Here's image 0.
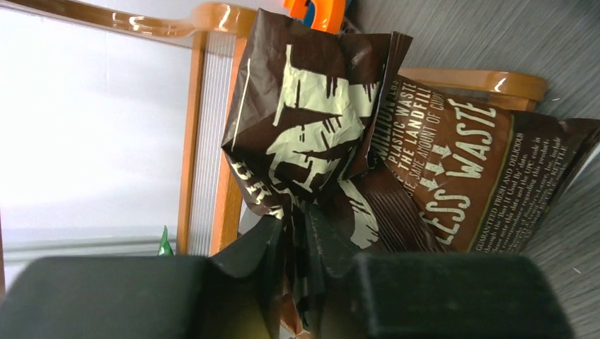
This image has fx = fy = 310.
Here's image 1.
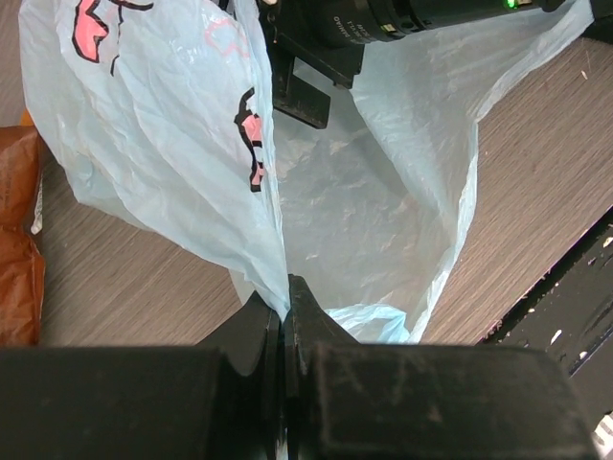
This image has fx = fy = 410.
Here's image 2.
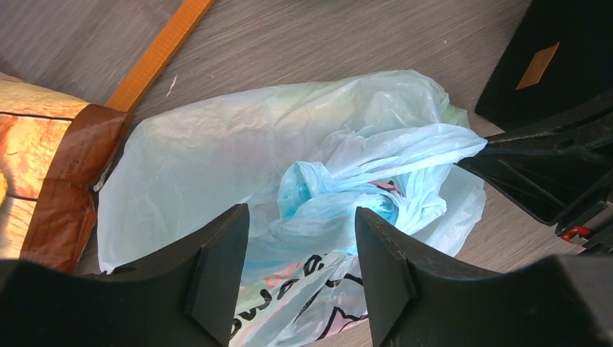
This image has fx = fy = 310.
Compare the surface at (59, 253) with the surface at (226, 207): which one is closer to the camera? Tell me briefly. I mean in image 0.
The surface at (226, 207) is nearer the lens.
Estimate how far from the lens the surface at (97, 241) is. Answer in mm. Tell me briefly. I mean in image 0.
The camera is 575 millimeters from the surface at (97, 241).
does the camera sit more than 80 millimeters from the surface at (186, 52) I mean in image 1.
yes
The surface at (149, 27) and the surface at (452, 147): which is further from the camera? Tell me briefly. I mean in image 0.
The surface at (149, 27) is the more distant one.
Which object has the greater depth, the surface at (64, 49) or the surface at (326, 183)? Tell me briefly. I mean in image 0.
The surface at (64, 49) sits farther back.
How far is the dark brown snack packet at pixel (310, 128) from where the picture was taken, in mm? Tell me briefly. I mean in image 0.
I'd estimate 117 millimeters.
